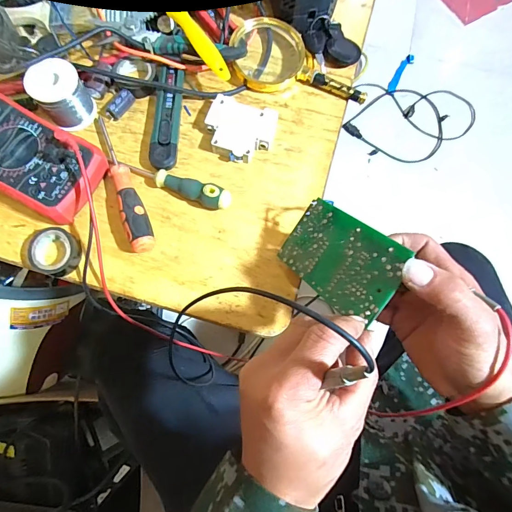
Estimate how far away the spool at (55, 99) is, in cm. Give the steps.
Opposite edges: (34, 64), (91, 123)
Actual size across the line of sight ≈ 9.0 cm
Apparent size = √((91 - 34)² + (123 - 64)²) = 82 px
Focal length ≈ 350 px
Distance from the camera = focal length · actual size / apparent size = 350 · 9.0 / 82 = 38.4 cm
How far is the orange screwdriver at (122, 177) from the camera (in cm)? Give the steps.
Opposite edges: (98, 115), (146, 251)
Actual size across the line of sight ≈ 15.3 cm
Apparent size = √((146 - 98)² + (251 - 115)²) = 144 px
Distance from the camera = focal length · actual size / apparent size = 350 · 15.3 / 144 = 37.2 cm
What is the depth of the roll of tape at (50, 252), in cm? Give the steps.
Opposite edges: (26, 252), (81, 252)
Actual size across the line of sight ≈ 5.6 cm
Apparent size = 81 - 26 = 55 px
Distance from the camera = focal length · actual size / apparent size = 350 · 5.6 / 55 = 35.6 cm
